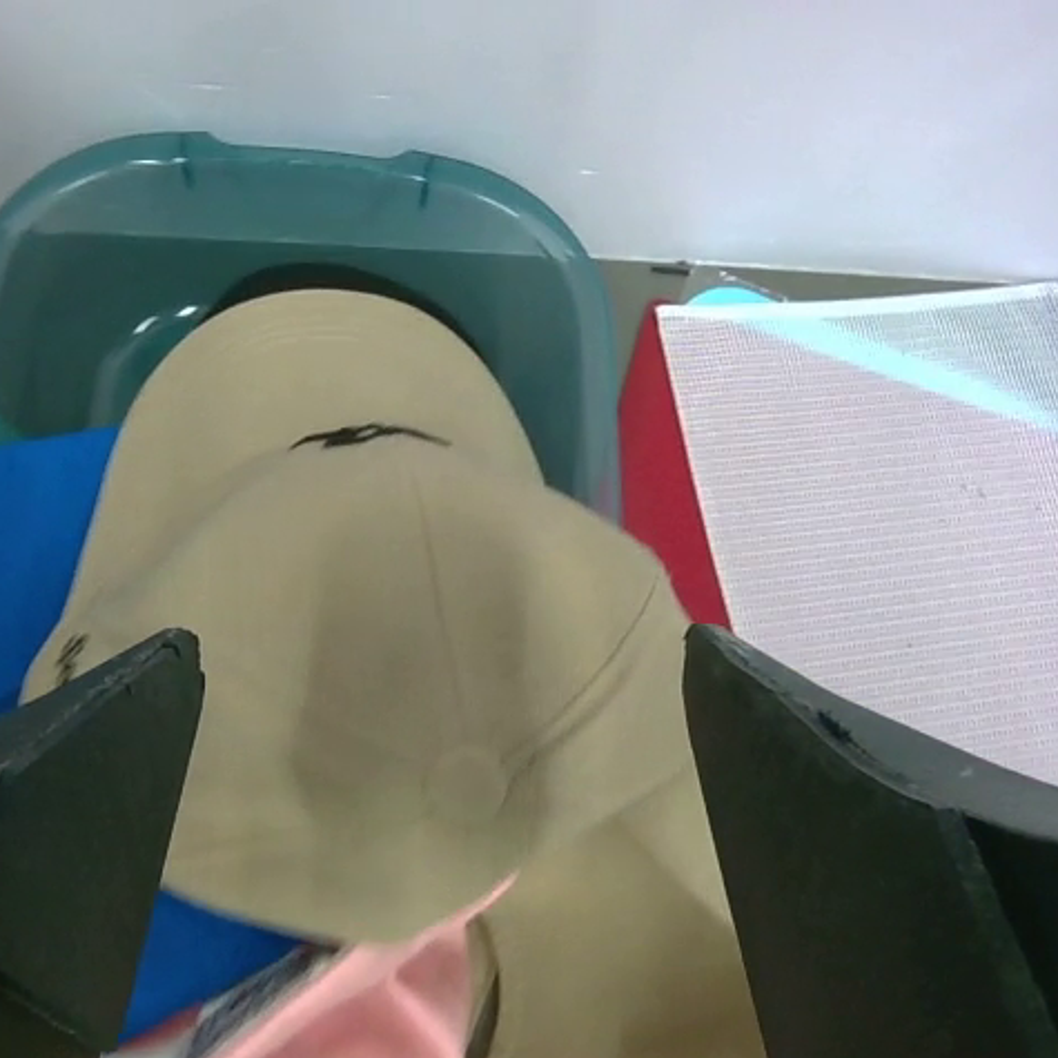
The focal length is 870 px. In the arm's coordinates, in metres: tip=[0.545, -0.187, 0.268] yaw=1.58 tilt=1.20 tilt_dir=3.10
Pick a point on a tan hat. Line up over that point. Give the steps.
Tan hat: at (444, 655)
Going straight down, the gripper lands at: (413, 691)
Gap right in the picture ≈ 0.007 m
Gap up in the picture ≈ 0.008 m
Picture right, in the arm's axes = (cos(yaw), sin(yaw)) = (cos(1.58), sin(1.58)) = (-0.009, 1.000)
Picture up, in the arm's axes = (-sin(yaw), cos(yaw)) = (-1.000, -0.009)
Move = gap right × picture right + gap up × picture up = 0.007 × (-0.009, 1.000) + 0.008 × (-1.000, -0.009) = (-0.008, 0.007) m
Goal = tip + move = (0.545, -0.187) + (-0.008, 0.007) = (0.537, -0.180) m
Length of the move = √((-0.008)² + 0.007²) = 0.011 m
Lined up to begin with (within 0.02 m)? 0.011 < 0.02, so yes
